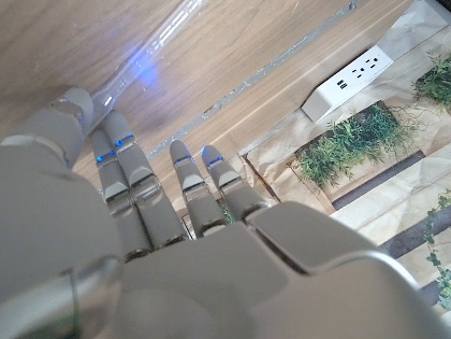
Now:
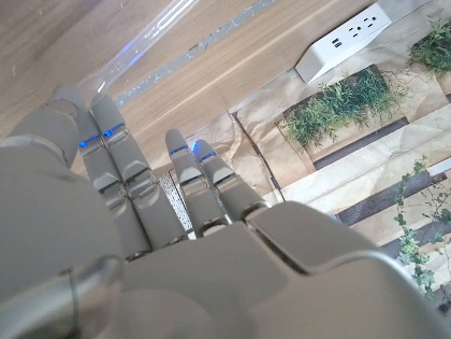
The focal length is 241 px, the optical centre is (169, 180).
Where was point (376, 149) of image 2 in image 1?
[395, 184]
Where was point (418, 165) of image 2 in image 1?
[442, 199]
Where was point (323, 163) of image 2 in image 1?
[342, 202]
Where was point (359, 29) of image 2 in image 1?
[362, 70]
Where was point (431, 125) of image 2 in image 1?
[449, 157]
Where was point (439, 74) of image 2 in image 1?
[449, 107]
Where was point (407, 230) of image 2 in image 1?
[443, 271]
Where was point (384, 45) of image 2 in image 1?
[388, 82]
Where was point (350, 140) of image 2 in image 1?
[367, 177]
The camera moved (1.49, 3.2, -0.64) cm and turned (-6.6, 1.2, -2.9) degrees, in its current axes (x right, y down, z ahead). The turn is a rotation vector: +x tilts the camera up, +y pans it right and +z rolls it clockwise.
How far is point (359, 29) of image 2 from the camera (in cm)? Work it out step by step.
Same point in image 1: (362, 70)
Lens distortion: small, but non-square pixels can throw off triangulation
Depth ≈ 43.3 cm
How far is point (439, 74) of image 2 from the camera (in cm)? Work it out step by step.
Same point in image 1: (449, 107)
Lens distortion: small, but non-square pixels can throw off triangulation
Depth ≈ 46.0 cm
